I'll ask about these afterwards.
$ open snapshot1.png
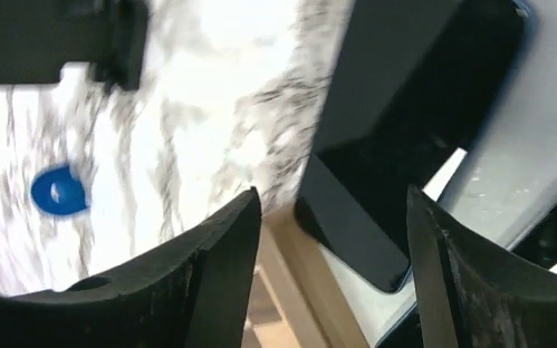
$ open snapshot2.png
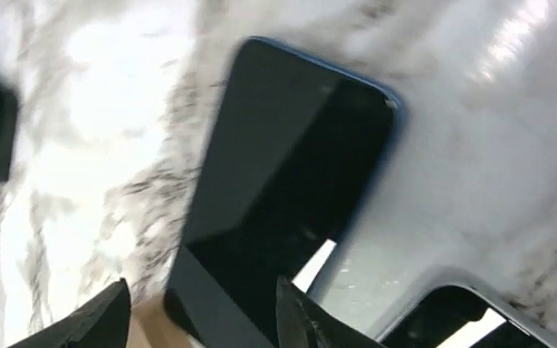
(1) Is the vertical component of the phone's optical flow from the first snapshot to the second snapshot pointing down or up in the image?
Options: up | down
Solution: down
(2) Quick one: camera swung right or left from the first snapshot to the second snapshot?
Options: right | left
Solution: right
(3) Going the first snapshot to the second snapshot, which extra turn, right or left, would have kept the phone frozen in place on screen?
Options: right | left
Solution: left
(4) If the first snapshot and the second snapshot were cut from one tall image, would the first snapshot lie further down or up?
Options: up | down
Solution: down
